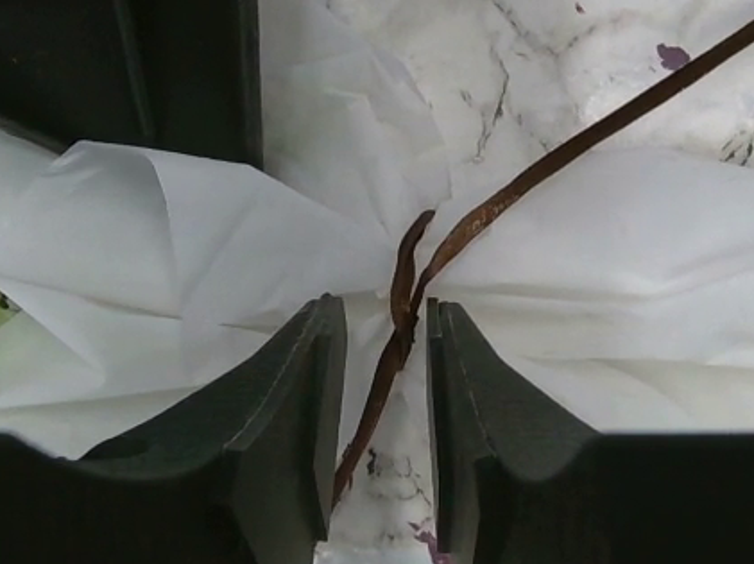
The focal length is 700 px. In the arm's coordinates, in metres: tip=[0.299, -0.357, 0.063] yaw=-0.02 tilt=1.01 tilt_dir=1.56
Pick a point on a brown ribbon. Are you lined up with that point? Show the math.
Brown ribbon: at (407, 294)
Going straight down, the gripper lands at: (391, 321)
Error right in the picture ≈ 0.004 m
Error up in the picture ≈ 0.007 m
Picture right, in the arm's axes = (cos(yaw), sin(yaw)) = (cos(-0.02), sin(-0.02)) = (1.000, -0.020)
Picture up, in the arm's axes = (-sin(yaw), cos(yaw)) = (0.020, 1.000)
Move = error right * picture right + error up * picture up = 0.004 * (1.000, -0.020) + 0.007 * (0.020, 1.000) = (0.004, 0.007) m
New position = tip + move = (0.299, -0.357) + (0.004, 0.007) = (0.303, -0.350) m
Distance to move = sqrt(0.004^2 + 0.007^2) = 0.008 m
Lined up (within 0.02 m)? 0.008 < 0.02, so yes
